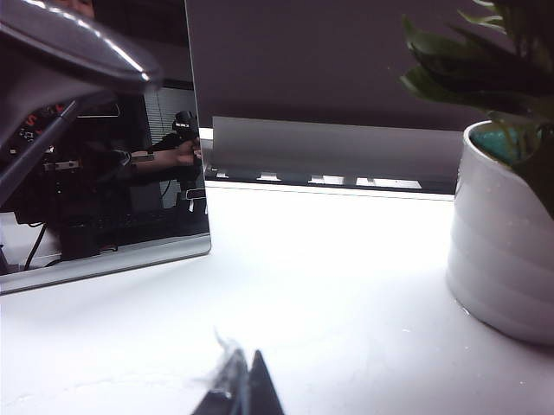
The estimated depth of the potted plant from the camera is 10.9in.
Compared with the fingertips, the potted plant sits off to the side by 6.3in right.
